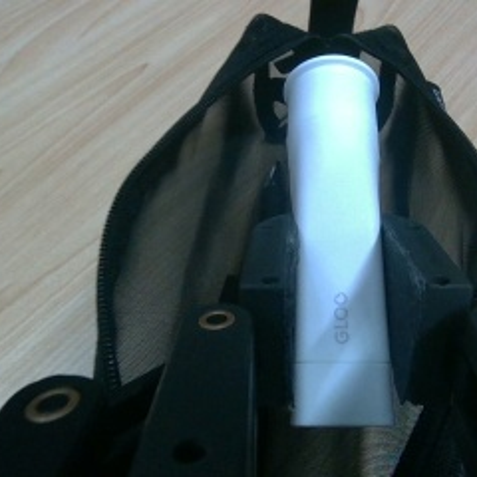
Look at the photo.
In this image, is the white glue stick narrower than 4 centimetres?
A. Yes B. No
A. Yes

